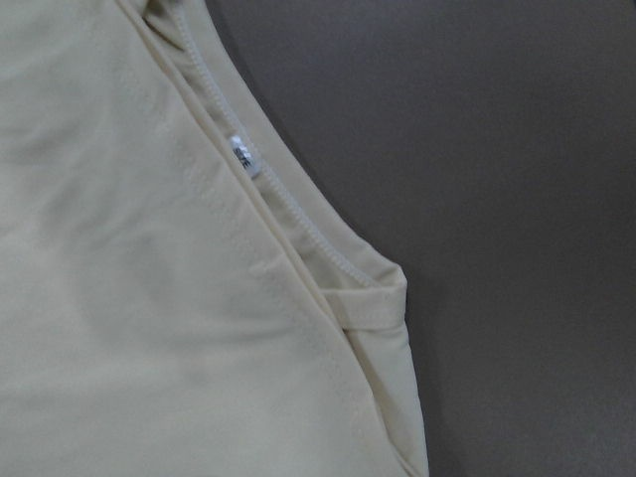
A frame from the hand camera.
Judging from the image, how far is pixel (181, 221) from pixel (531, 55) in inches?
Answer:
6.5 inches
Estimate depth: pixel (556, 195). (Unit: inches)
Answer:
7.4 inches
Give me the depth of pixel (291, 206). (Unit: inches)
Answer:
8.0 inches
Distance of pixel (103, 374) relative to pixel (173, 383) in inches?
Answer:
1.4 inches
